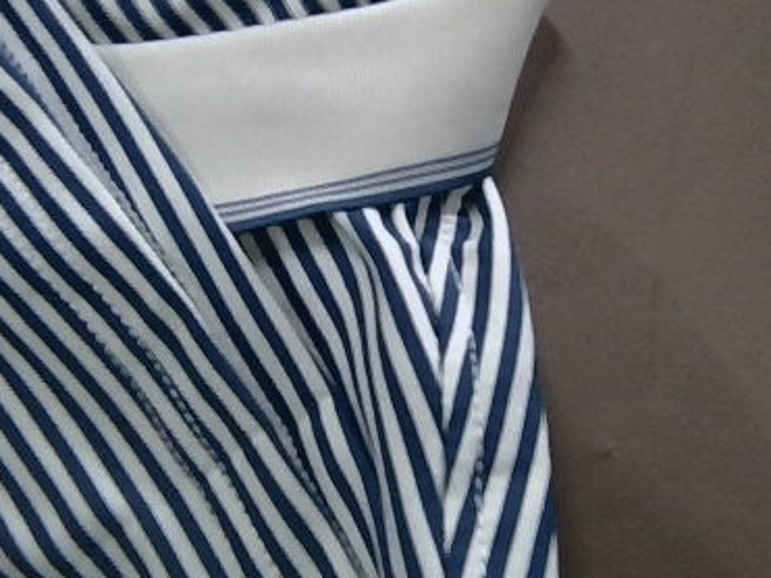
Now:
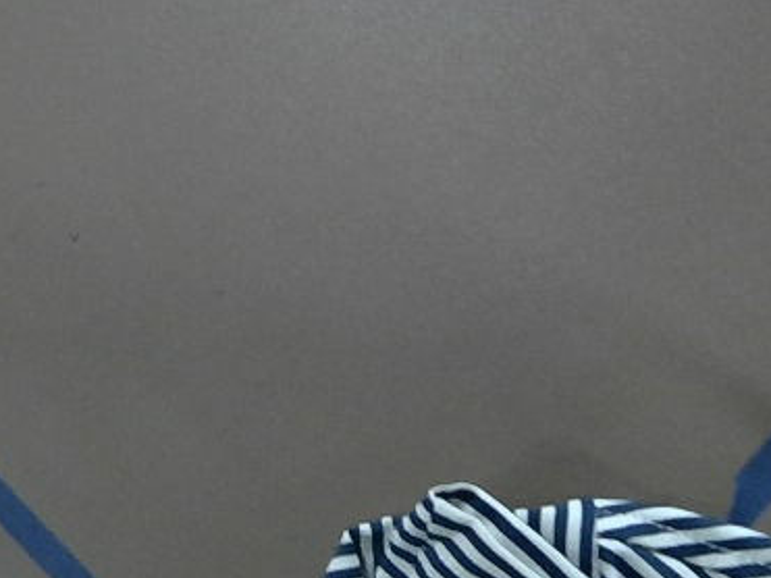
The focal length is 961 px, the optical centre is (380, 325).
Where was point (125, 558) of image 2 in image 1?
out of view
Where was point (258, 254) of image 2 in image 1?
out of view
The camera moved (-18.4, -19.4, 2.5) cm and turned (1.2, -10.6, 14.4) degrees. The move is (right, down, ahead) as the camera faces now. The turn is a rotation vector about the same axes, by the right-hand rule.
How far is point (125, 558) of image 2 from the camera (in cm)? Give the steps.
Same point in image 1: out of view, so can't triangulate
Depth by eye ≈ 26.8 cm
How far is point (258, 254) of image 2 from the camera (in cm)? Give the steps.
Same point in image 1: out of view, so can't triangulate
Depth by eye ≈ 26.5 cm
